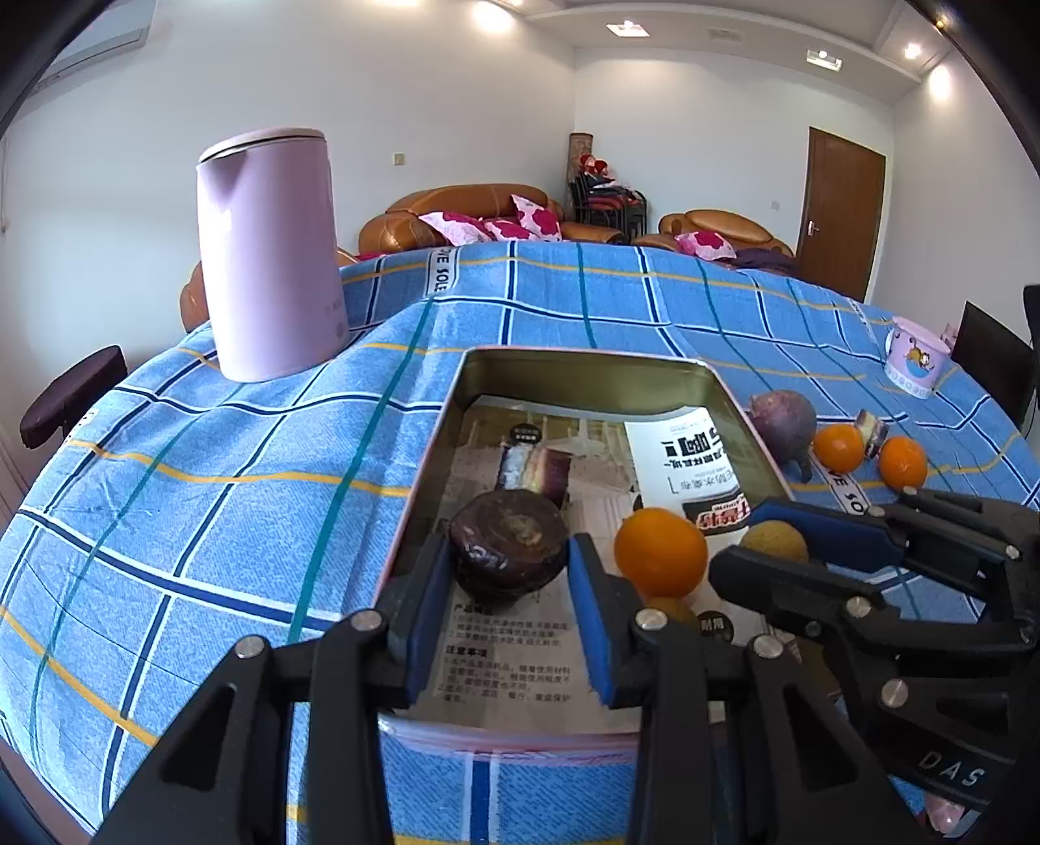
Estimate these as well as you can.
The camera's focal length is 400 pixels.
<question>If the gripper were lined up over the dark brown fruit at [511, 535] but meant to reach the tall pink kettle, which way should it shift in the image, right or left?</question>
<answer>left</answer>
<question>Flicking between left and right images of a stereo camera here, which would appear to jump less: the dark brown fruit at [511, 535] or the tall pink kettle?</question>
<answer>the tall pink kettle</answer>
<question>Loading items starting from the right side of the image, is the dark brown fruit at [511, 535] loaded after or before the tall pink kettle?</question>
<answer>before</answer>
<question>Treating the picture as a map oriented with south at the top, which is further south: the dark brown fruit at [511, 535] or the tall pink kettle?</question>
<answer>the tall pink kettle</answer>
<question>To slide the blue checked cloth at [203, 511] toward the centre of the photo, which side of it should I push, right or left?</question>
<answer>left</answer>
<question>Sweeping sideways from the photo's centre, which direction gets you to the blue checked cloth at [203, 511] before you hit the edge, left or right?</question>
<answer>left</answer>
